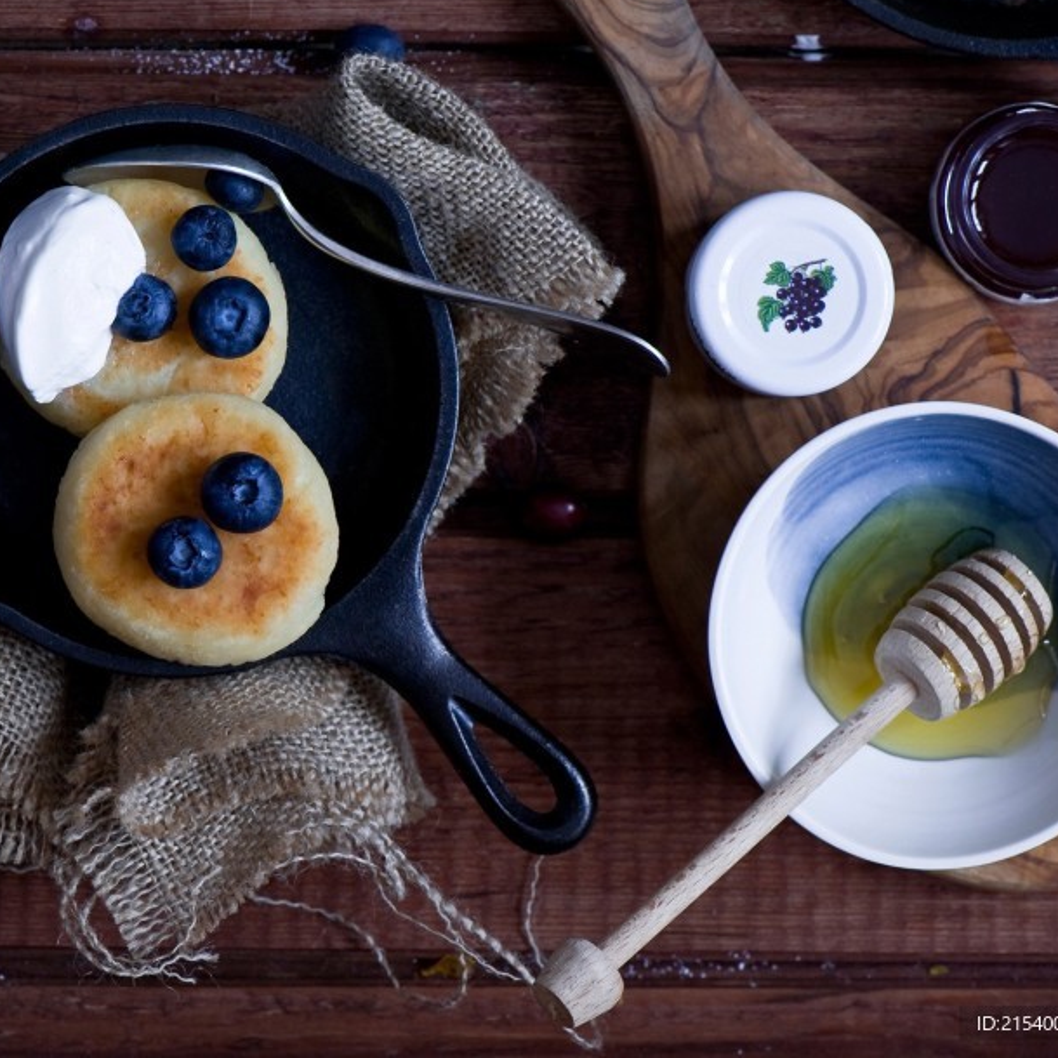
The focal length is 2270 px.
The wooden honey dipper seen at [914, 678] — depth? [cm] 60.2 cm
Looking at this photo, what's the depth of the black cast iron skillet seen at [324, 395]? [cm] 63.2 cm
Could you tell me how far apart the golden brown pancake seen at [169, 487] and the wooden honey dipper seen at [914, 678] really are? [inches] 8.0 in
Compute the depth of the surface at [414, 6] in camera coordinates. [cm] 65.3 cm
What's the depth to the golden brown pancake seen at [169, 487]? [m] 0.589 m
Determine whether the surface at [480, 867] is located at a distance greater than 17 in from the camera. yes
